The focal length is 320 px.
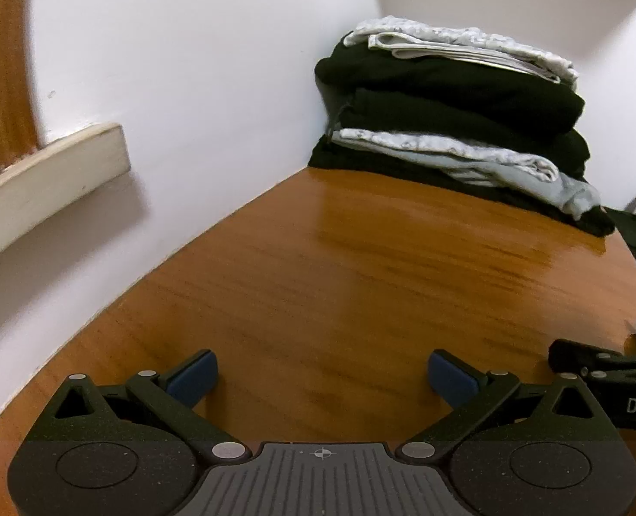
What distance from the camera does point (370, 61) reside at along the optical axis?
32.7cm

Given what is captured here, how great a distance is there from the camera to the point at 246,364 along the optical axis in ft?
0.51

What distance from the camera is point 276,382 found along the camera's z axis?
146 millimetres

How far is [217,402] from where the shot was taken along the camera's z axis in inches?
5.34

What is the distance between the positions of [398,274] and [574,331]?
0.13m

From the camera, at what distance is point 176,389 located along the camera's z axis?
0.324 feet

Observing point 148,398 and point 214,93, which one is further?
point 214,93

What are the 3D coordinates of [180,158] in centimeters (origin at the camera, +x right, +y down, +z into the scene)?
(-11.8, -8.7, 25.4)

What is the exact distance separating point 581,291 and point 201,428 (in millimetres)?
264

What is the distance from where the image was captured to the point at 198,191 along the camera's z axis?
28.2cm

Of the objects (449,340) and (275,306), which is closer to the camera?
(449,340)

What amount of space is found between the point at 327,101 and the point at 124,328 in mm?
374

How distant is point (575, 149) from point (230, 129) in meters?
0.38

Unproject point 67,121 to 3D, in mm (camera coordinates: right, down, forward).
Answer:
(-167, -94, 154)

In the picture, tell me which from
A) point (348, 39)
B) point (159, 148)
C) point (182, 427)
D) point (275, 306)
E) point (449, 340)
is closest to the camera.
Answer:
point (182, 427)

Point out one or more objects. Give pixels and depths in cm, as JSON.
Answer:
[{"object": "wall", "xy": [212, 89], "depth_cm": 25.8}]

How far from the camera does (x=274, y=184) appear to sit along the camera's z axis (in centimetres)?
37.3

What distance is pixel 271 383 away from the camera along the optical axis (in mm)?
145
